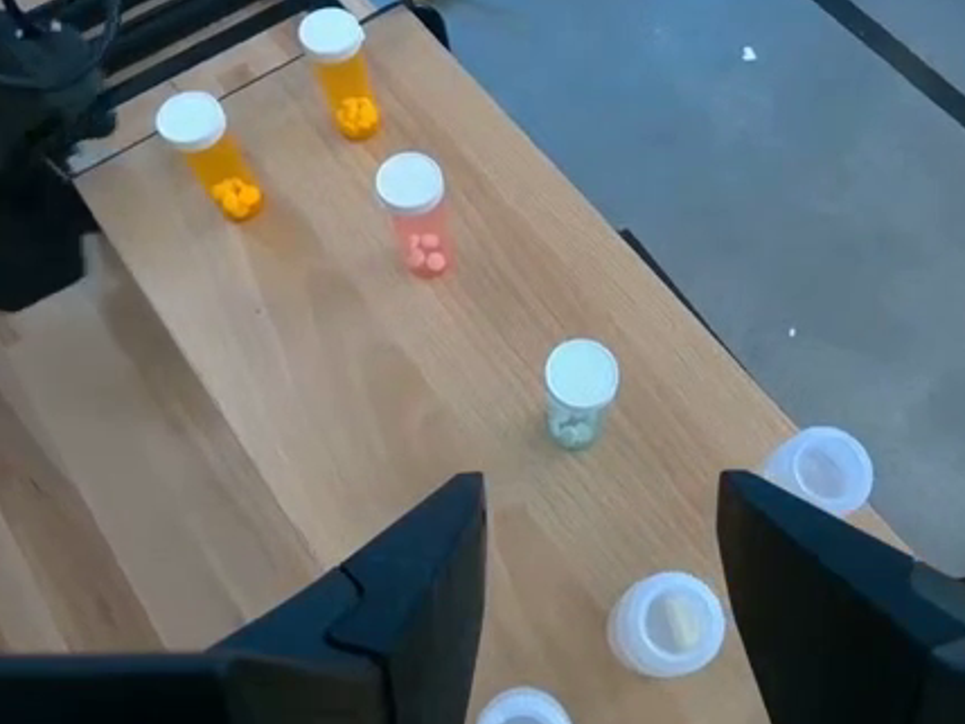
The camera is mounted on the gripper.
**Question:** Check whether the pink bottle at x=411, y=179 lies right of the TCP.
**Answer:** No

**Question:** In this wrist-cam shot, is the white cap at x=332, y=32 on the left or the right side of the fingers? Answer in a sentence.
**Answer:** To grasp the white cap at x=332, y=32, the jaws have to slide left.

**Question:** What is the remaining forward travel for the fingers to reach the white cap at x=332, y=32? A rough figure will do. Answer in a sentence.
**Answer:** Projected onto the approach axis, the distance from the fingertips to the white cap at x=332, y=32 comes to 25 cm.

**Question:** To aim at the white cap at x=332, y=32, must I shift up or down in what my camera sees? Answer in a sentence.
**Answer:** To be aimed dead at the white cap at x=332, y=32, I should move in my camera view up.

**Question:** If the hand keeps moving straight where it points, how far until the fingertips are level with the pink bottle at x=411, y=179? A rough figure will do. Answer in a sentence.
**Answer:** Ignoring sideways offset, the pink bottle at x=411, y=179 is ahead of the fingertips along the approach axis by 20 cm.

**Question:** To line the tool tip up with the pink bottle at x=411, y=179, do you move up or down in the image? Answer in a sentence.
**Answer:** For pointing at the pink bottle at x=411, y=179, the required shift in the wrist image is up.

